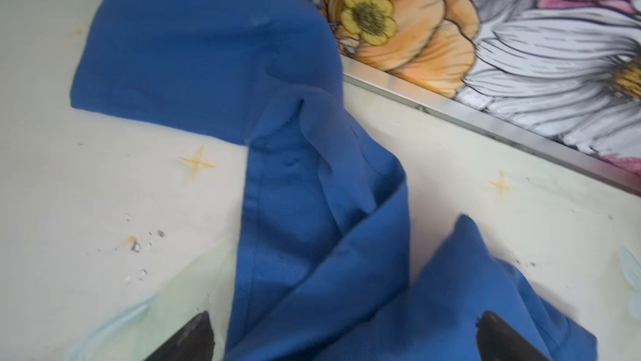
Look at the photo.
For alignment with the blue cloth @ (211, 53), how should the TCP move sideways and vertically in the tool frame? left 12.3 cm, up 7.0 cm
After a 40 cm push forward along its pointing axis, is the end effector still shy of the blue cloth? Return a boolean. false
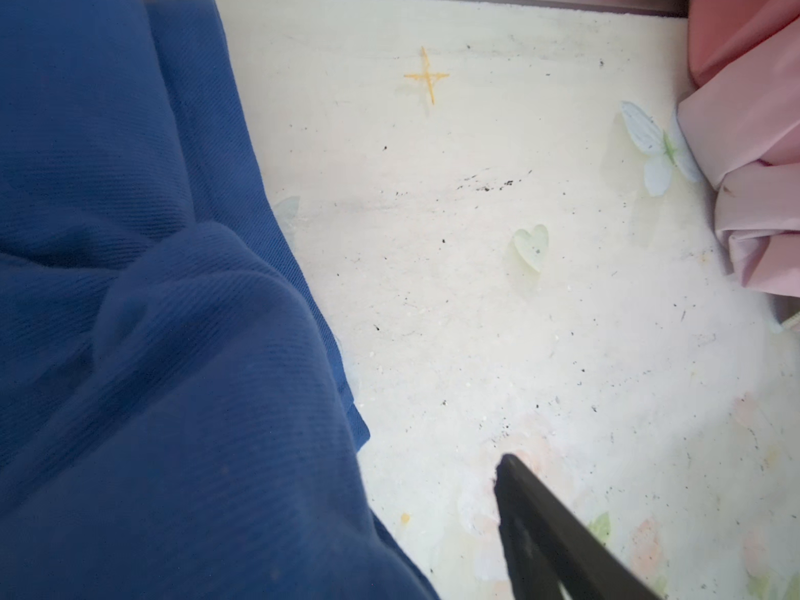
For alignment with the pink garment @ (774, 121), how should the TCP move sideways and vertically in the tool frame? right 31.4 cm, up 7.2 cm
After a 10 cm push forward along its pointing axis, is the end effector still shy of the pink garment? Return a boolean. true
